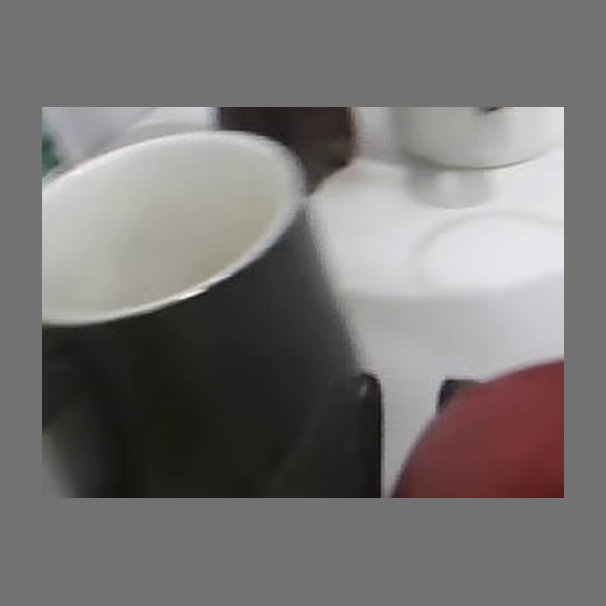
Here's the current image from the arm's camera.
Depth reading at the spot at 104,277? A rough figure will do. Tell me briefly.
The depth is 263 millimeters.
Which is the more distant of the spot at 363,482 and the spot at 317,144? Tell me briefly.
The spot at 317,144 is further.
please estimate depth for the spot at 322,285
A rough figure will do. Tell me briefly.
Somewhere near 240 millimeters.
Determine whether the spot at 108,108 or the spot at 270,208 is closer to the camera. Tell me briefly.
The spot at 270,208 is in front.
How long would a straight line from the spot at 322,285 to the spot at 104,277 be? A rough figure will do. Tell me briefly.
They're about 65 millimeters apart.
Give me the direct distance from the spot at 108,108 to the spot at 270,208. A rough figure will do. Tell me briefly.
Somewhere around 239 millimeters.
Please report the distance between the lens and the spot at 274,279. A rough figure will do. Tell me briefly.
Approximately 219 millimeters.
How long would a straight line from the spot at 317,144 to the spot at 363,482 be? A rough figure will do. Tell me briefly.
Estimated: 294 millimeters.
